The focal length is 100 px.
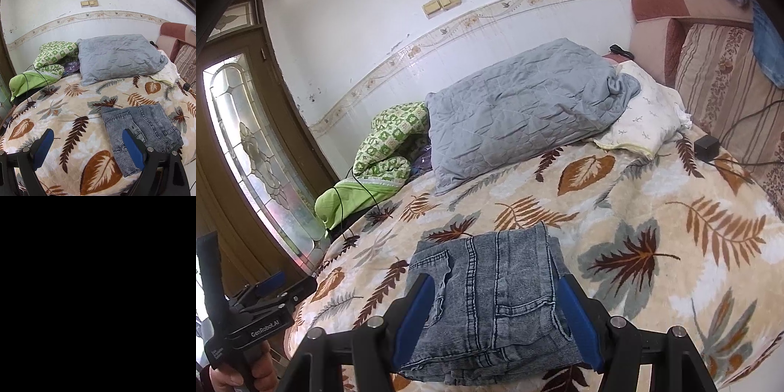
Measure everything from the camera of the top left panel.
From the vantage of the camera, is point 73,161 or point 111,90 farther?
point 111,90

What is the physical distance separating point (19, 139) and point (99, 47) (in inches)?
28.85

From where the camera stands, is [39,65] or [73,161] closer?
[73,161]

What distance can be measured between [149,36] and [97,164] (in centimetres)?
127.5

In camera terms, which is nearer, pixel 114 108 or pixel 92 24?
pixel 114 108

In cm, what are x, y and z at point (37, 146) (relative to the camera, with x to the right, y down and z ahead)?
(-5.5, 4.5, 6.8)

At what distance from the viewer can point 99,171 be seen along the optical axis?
0.206 meters

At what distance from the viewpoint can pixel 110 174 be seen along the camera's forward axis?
0.651 feet

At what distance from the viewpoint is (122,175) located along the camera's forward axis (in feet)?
0.634

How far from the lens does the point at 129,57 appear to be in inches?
22.35

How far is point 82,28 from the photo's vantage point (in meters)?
0.779

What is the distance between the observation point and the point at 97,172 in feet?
0.667

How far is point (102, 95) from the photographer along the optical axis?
1.617ft

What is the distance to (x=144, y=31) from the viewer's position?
81.1 centimetres

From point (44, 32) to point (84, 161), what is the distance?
115.1cm

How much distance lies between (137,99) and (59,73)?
0.539 meters

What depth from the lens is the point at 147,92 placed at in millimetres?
486

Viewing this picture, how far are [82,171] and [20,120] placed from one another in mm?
405

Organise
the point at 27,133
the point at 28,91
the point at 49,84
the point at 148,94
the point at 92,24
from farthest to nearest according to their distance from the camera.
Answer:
the point at 92,24 > the point at 49,84 > the point at 28,91 > the point at 148,94 > the point at 27,133

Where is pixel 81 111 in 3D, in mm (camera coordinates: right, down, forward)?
(-73, 56, 411)

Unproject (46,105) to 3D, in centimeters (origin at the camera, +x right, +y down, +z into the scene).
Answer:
(-28.3, 4.0, 47.2)

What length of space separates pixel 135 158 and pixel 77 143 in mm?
246

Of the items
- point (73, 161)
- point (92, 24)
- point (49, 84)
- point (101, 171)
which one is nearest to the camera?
point (101, 171)
